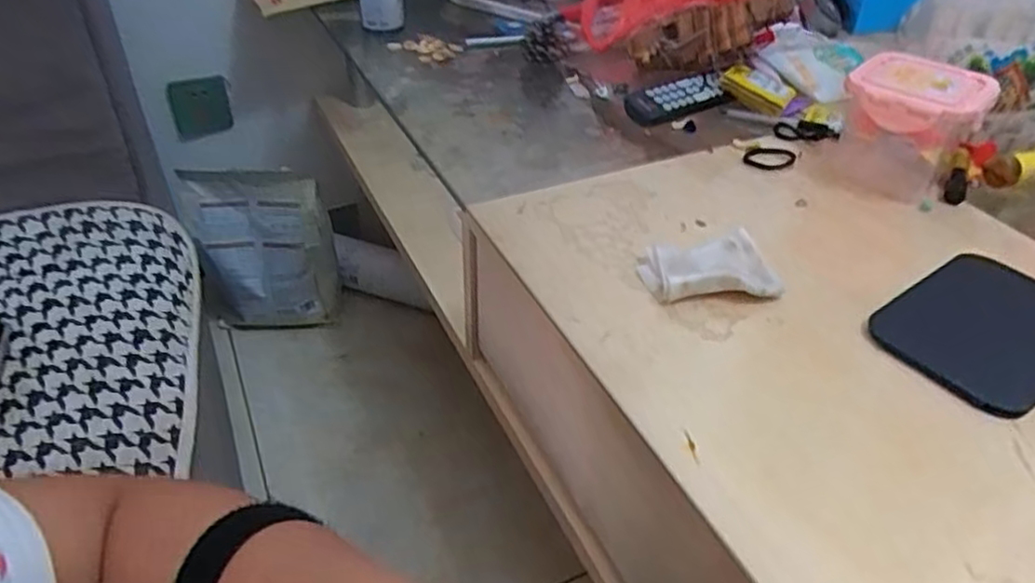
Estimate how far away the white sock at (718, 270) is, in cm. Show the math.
Edge pixels: (635, 270), (767, 263)
True size ≈ 10.2 cm
Size in the image = √((767 − 635)² + (270 − 263)²) = 132 px
Focal length ≈ 700 px
Distance = focal length × true size ÷ size in the image = 700 × 10.2 ÷ 132 = 54.1 cm
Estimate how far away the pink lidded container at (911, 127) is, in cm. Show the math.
Edge pixels: (844, 83), (982, 122)
True size ≈ 13.4 cm
Size in the image = √((982 − 844)² + (122 − 83)²) = 143 px
Distance = focal length × true size ÷ size in the image = 700 × 13.4 ÷ 143 = 65.6 cm
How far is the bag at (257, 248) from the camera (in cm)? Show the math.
Edge pixels: (184, 222), (330, 222)
True size ≈ 23.8 cm
Size in the image = 330 − 184 = 146 px
Distance = focal length × true size ÷ size in the image = 700 × 23.8 ÷ 146 = 114.1 cm
